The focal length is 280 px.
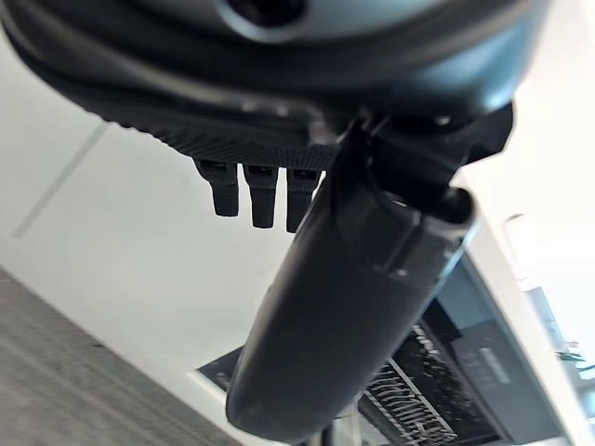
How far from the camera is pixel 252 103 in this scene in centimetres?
5.0

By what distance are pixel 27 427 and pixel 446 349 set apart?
0.78 meters

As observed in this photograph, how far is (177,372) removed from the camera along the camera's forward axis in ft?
2.18

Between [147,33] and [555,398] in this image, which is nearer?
[147,33]

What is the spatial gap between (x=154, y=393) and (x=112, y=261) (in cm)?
40.0

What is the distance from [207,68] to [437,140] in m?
0.04

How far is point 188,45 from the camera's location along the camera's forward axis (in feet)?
0.16

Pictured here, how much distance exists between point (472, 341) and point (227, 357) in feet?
1.63

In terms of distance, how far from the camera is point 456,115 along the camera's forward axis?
0.167ft

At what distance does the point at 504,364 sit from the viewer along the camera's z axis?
54.8 centimetres

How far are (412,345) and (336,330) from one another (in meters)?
0.57

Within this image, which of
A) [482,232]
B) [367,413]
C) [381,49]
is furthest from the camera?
[367,413]

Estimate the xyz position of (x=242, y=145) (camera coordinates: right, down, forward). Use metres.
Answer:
(-0.016, -0.022, 0.070)

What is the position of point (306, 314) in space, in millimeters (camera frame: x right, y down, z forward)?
(-1, 19, 65)

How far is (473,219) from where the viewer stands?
54 millimetres

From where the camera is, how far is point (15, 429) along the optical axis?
1.552 ft

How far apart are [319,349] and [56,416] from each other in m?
0.74

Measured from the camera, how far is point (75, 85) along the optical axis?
2.22 inches

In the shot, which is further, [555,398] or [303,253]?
[555,398]

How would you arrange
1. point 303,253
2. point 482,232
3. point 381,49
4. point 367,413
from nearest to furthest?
1. point 381,49
2. point 303,253
3. point 482,232
4. point 367,413

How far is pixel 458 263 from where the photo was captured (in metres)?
0.42

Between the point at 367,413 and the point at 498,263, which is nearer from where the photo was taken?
the point at 498,263

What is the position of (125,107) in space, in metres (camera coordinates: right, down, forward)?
(-0.037, -0.026, 0.058)
